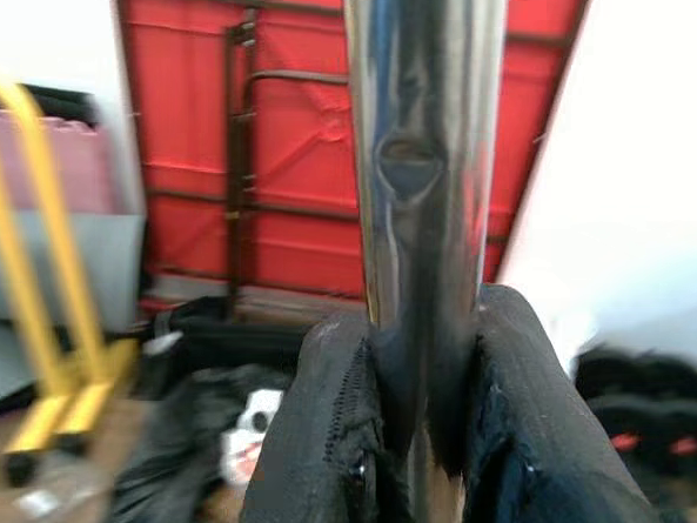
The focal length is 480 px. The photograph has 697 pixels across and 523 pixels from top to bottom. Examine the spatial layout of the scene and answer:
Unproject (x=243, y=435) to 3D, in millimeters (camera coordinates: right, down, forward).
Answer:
(-194, 323, 890)

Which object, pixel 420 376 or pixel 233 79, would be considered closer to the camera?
pixel 420 376

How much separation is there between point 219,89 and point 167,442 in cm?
69.4

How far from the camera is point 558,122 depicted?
1044mm

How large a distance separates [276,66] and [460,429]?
3.268 ft

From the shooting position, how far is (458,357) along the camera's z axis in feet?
0.234

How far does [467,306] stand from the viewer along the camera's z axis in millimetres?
68

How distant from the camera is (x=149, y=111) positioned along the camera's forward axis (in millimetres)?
1042

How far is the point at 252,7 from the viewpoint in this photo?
0.914 meters

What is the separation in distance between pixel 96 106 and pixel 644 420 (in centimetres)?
139.7

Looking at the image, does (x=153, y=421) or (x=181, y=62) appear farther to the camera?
(x=181, y=62)

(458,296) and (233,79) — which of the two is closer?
(458,296)

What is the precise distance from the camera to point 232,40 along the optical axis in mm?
913

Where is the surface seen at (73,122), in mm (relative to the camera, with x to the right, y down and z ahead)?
(-617, -311, 1078)

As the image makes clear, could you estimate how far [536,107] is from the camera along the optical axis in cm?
97.1

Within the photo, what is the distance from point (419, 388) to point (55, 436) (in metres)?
1.161

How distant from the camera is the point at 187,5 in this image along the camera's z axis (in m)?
0.930

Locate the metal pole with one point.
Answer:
[423, 147]
